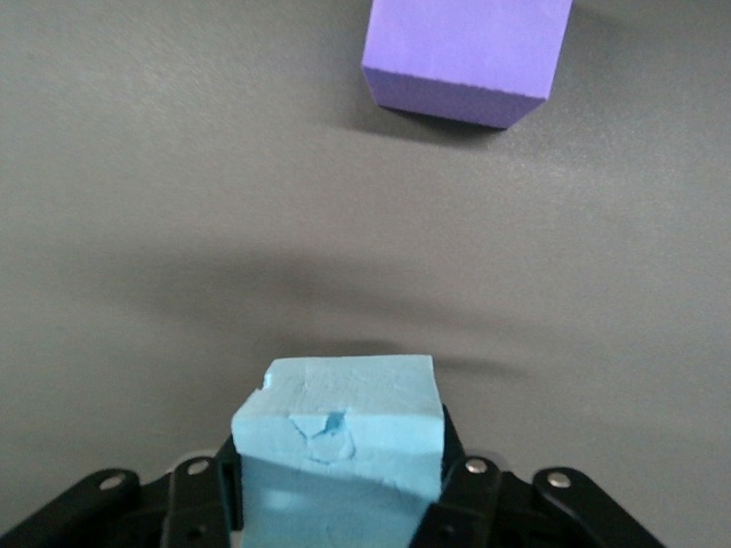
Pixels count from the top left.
direct distance the purple block seen at column 467, row 54–the blue block seen at column 339, row 440 = 13 cm
the blue block seen at column 339, row 440 distance to camera = 13 cm
spatial distance the spot at pixel column 169, row 351 to the spot at pixel column 176, row 200 = 8 cm
